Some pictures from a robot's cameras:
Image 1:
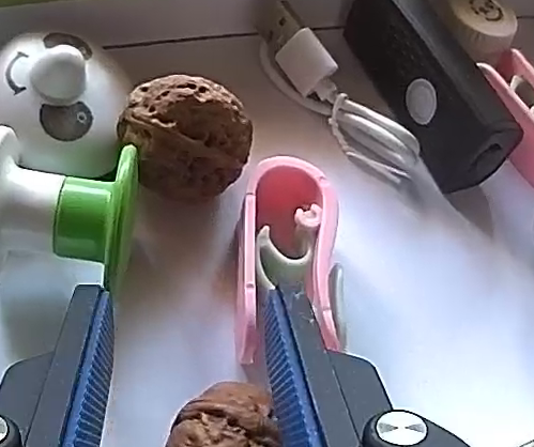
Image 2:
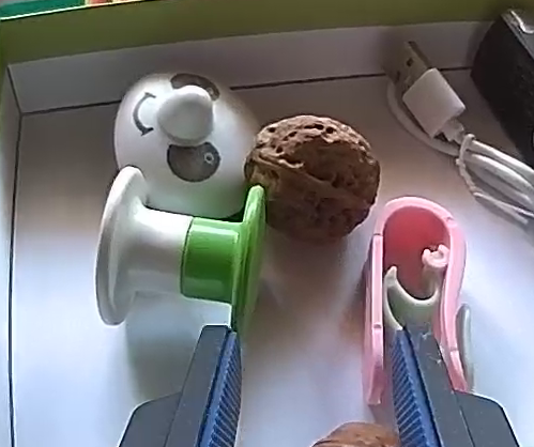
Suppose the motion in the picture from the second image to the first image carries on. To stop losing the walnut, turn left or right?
left
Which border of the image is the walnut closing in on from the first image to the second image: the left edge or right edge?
right edge
